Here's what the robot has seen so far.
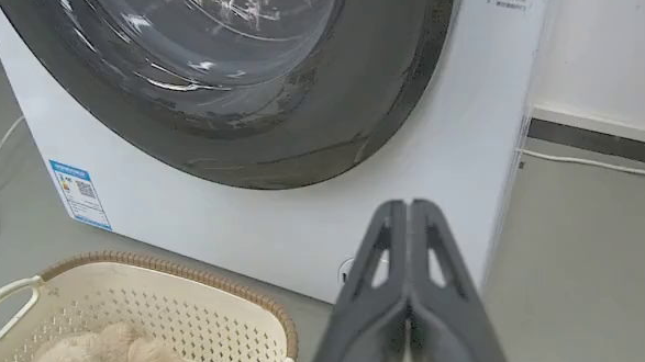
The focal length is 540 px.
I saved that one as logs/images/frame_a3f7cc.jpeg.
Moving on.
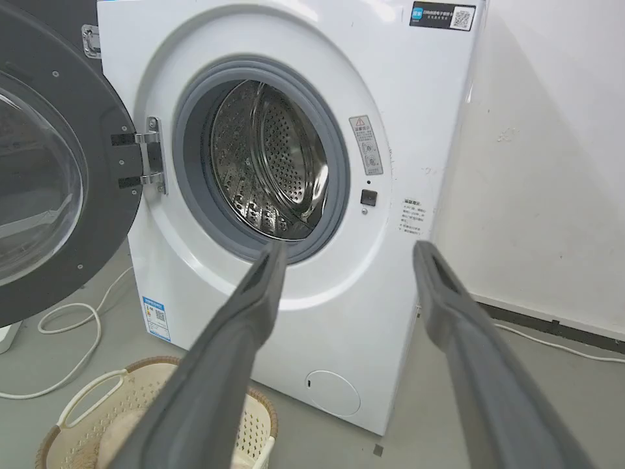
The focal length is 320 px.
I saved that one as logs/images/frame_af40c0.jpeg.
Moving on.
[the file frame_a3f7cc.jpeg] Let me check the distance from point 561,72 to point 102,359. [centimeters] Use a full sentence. In the real scene, point 561,72 and point 102,359 are separated by 82.6 cm, point to point.
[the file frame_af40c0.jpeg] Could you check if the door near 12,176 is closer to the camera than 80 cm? Yes.
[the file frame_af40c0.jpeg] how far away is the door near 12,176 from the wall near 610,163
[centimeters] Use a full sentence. A straight line from the wall near 610,163 to the door near 12,176 would be 115.6 cm long.
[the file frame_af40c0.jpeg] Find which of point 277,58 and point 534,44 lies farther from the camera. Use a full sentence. Comparing point 534,44 and point 277,58, the more distant object is point 534,44.
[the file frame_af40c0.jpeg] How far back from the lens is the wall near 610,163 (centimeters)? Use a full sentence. Along the camera's viewing axis, the wall near 610,163 is 69.4 cm out.
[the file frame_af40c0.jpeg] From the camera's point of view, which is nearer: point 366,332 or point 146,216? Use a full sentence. Comparing point 366,332 and point 146,216, the smaller distance from the camera belongs to point 366,332.
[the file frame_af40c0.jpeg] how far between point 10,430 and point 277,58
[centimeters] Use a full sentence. The direct distance between point 10,430 and point 277,58 works out to 82.1 cm.
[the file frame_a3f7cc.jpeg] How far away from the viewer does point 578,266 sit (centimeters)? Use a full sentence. From the lens, point 578,266 is about 76.8 cm away.
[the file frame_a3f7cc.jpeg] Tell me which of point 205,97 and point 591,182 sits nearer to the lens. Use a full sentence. Of the two, point 205,97 and point 591,182, the one nearest the camera is point 205,97.
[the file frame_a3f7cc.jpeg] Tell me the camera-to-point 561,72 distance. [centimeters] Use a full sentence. Point 561,72 lies at roughly 92.1 cm from the camera.
